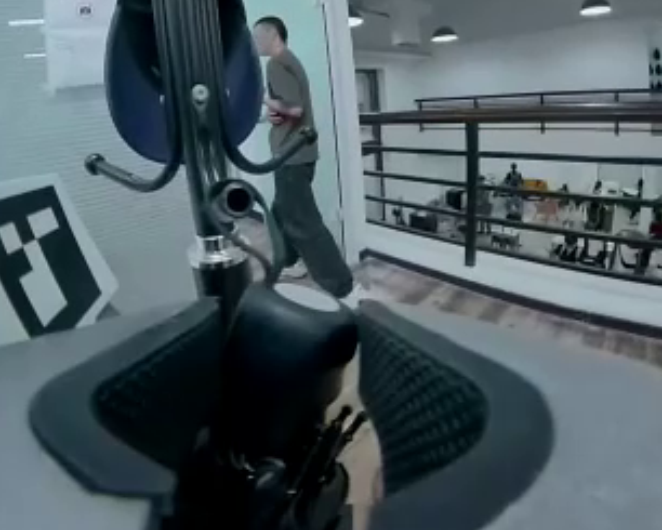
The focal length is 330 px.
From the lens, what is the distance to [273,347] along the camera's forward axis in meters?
0.10

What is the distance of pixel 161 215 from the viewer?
1.31 m

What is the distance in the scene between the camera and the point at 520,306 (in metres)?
1.70

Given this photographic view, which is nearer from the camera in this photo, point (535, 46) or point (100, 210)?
point (100, 210)

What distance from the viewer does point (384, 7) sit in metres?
3.81

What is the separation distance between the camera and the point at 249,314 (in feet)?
0.33

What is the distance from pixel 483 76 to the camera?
202.21 inches

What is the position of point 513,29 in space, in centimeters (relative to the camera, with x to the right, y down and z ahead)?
(336.6, -373.7, 431.7)

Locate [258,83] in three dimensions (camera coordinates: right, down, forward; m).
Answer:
(-0.062, -0.156, 0.248)

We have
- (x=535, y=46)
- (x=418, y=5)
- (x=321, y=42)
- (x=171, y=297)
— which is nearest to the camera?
(x=171, y=297)

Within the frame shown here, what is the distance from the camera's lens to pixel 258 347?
0.10 meters

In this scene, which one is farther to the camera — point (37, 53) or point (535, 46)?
point (535, 46)

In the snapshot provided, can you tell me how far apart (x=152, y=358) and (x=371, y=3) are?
5.27 m

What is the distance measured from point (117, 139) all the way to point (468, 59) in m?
6.16

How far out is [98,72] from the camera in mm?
906

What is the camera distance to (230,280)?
10.44 inches

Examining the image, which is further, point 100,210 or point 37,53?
point 100,210

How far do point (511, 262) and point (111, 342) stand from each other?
6.860 feet

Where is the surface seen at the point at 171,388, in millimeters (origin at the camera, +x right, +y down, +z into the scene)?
(-39, 34, 81)

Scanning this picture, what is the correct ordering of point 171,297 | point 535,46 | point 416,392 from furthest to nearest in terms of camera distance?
point 535,46 > point 171,297 > point 416,392

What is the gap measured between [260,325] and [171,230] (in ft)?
4.79

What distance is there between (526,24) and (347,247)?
5.35 meters

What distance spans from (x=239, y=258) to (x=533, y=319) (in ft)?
5.70
